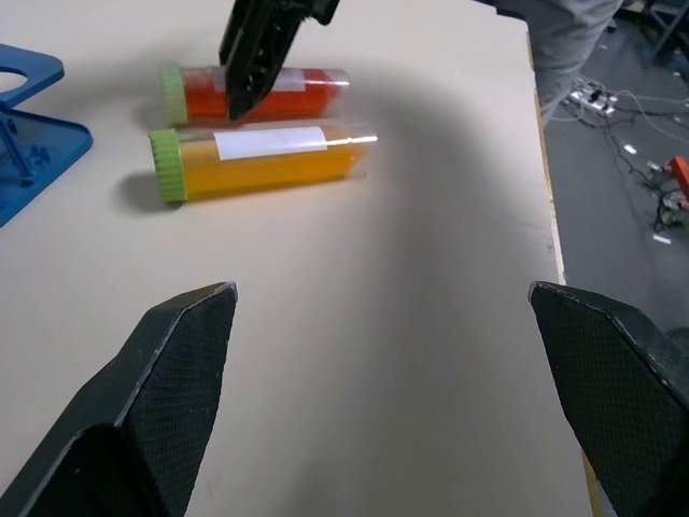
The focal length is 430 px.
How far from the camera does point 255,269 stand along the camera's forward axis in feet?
0.629

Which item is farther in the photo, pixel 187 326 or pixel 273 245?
pixel 273 245

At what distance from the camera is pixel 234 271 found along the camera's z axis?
19.0cm

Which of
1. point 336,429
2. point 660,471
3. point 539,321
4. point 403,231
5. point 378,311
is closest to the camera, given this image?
point 660,471

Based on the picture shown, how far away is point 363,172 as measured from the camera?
0.824 ft

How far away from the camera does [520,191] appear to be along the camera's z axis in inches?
10.24

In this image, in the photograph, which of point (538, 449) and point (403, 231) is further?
point (403, 231)

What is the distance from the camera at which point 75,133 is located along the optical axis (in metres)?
0.233

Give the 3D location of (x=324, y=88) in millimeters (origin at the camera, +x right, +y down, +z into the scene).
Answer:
(-13, -112, 278)

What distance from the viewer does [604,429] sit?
0.239 feet

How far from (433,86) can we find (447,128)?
0.065 meters

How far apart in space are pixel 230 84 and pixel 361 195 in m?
0.095

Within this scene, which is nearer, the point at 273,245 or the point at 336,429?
the point at 336,429

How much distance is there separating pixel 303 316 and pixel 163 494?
0.379 feet

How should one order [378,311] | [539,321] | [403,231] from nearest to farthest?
1. [539,321]
2. [378,311]
3. [403,231]

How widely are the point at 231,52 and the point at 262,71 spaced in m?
0.020

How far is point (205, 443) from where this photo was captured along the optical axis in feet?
0.261

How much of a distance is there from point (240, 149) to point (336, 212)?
5.8 centimetres

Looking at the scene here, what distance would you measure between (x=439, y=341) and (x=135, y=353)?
13.4 cm

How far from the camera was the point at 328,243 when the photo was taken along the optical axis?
8.21 inches

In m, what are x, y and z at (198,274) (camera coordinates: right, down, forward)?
(-0.064, 0.006, 0.186)

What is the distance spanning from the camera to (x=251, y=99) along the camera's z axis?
23.9cm

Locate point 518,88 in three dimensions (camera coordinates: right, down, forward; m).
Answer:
(0.152, -0.150, 0.370)
